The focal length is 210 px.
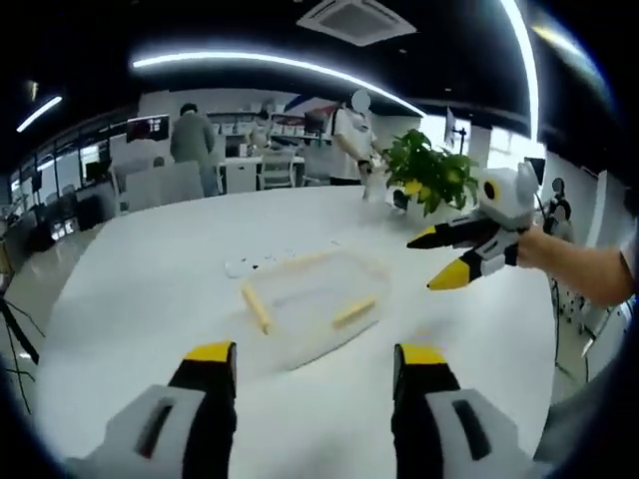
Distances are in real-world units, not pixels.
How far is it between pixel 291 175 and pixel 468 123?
428.3 cm

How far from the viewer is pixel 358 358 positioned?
0.765 ft

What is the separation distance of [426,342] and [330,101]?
6.576 m

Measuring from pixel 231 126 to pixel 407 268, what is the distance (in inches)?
218.39

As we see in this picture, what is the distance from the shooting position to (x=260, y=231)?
0.549 m

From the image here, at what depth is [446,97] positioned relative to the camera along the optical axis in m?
3.025

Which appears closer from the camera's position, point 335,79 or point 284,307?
point 284,307

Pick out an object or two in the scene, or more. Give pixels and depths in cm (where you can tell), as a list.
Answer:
- clear container (310, 309)
- white table (150, 279): 31.4 cm
- yellow latches (256, 307)

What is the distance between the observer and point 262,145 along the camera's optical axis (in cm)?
402.6

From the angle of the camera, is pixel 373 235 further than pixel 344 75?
No

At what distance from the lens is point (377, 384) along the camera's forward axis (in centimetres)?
19.9

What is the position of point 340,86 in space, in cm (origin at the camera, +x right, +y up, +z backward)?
(63.1, 407.7, -414.7)

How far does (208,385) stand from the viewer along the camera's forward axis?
0.205 ft

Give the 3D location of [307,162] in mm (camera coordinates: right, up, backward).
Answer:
(-99, 944, -2193)

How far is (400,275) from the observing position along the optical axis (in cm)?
40.6

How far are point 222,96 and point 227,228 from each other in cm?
538.8

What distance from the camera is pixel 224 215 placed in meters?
0.645
